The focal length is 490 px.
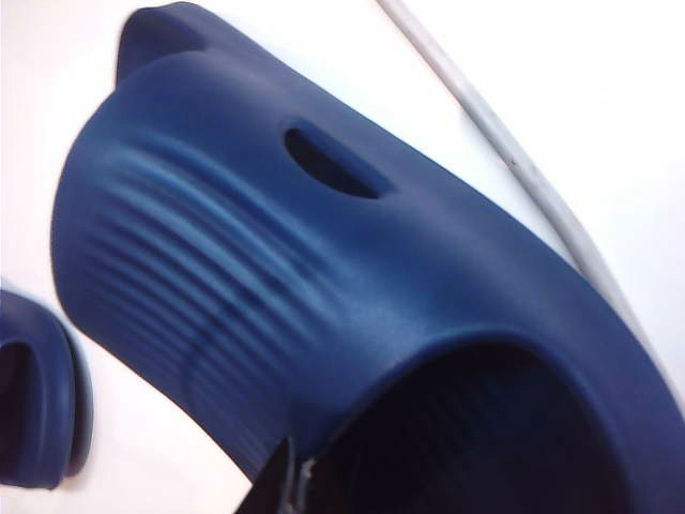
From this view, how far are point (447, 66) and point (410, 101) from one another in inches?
0.70

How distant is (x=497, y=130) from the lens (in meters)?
0.167

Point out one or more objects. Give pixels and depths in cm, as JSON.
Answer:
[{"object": "ribbed strap", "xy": [321, 269], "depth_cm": 11.3}]

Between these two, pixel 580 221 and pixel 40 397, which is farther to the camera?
pixel 40 397

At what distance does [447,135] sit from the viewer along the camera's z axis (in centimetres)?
17.7

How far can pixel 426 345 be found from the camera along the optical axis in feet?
0.329

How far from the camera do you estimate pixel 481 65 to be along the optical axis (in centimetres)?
17.0

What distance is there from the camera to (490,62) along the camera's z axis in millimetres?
168

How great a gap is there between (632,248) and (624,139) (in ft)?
0.106

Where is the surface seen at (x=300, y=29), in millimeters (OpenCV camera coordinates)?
(-21, -100, 217)

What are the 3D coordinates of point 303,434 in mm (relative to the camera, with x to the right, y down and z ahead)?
(-10, 39, 107)

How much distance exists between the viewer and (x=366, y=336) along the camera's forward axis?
103 mm

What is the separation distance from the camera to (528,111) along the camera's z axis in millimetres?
161

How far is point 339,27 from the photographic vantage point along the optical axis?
0.670 feet

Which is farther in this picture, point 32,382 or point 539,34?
point 32,382

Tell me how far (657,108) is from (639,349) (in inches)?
2.73

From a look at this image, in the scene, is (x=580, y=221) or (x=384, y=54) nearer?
(x=580, y=221)

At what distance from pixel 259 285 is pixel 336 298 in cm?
2.3
